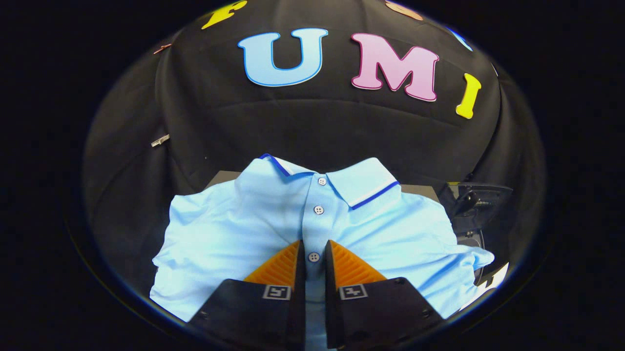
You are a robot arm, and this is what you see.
**Point x=359, y=76 — depth?
(1) 18.3 cm (2) 27.8 cm (3) 42.3 cm**
(3) 42.3 cm

**Point x=363, y=153 — depth?
(1) 135.1 cm (2) 64.1 cm**
(2) 64.1 cm

**Point x=419, y=104 — depth?
(1) 45.8 cm (2) 30.2 cm (3) 105.6 cm (4) 69.6 cm**
(1) 45.8 cm

**Point x=300, y=131 — depth?
(1) 13.6 cm (2) 28.4 cm (3) 59.1 cm**
(3) 59.1 cm

**Point x=241, y=268 — depth?
(1) 12.2 cm (2) 24.6 cm (3) 3.0 cm (4) 6.0 cm**
(1) 12.2 cm

**Point x=398, y=180 — depth?
(1) 40.9 cm (2) 72.3 cm**
(2) 72.3 cm

**Give me the depth of point x=384, y=146.
(1) 125.9 cm (2) 60.9 cm (3) 181.1 cm (4) 87.5 cm**
(2) 60.9 cm

**How far apart are point x=359, y=76 and point x=363, y=153 in real space, point to point?
(1) 18.1 cm (2) 8.9 cm (3) 36.8 cm (4) 4.4 cm**
(3) 36.8 cm

